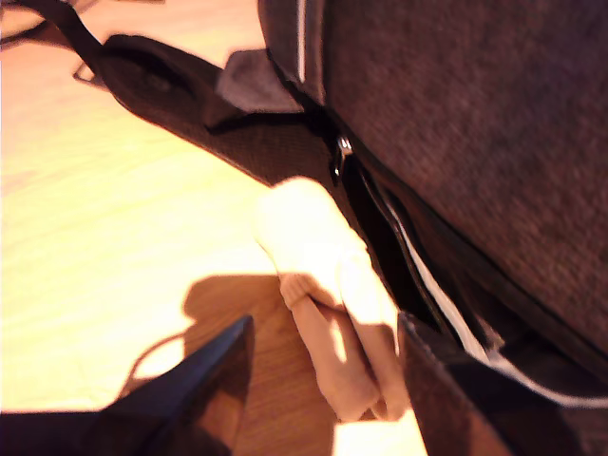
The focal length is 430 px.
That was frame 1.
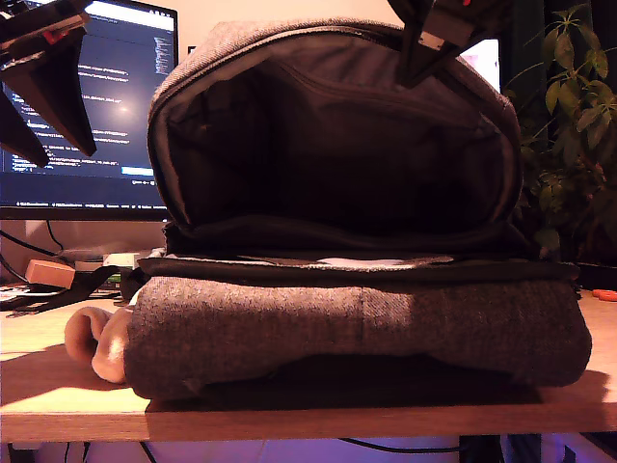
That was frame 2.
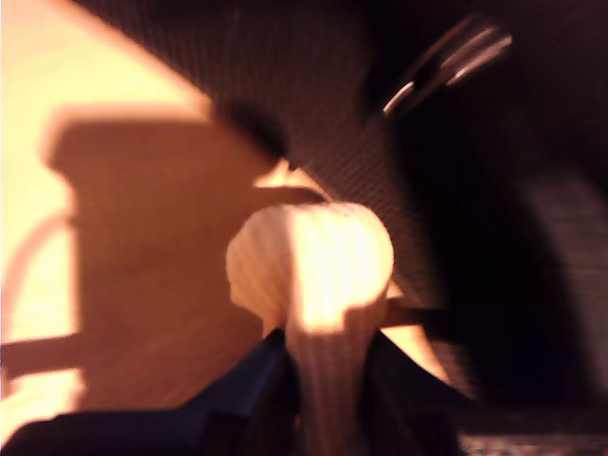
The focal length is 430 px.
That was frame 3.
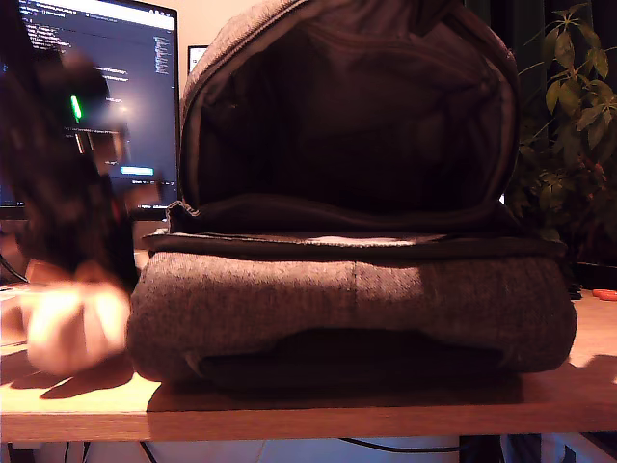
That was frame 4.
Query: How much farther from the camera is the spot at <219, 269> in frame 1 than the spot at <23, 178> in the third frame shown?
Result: 14.1 cm
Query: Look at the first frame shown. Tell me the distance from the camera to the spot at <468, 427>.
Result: about 8.5 cm
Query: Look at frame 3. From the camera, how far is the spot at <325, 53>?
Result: about 18.8 cm
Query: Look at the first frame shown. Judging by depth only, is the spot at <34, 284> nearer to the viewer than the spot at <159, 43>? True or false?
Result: true
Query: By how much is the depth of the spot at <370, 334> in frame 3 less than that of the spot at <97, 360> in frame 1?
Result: 17.1 cm
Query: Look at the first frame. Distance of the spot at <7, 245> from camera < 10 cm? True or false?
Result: false
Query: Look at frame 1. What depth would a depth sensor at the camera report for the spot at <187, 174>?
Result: about 33.8 cm
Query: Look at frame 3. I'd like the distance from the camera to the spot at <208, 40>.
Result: about 18.3 cm
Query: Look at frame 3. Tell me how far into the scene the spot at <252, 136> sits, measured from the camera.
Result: about 19.0 cm
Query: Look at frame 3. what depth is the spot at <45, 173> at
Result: about 16.8 cm
